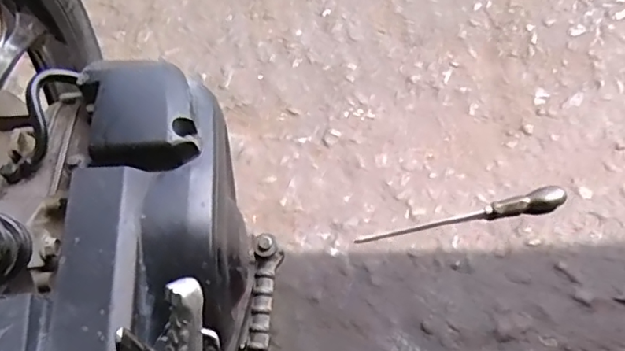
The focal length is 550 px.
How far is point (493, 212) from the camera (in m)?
0.774
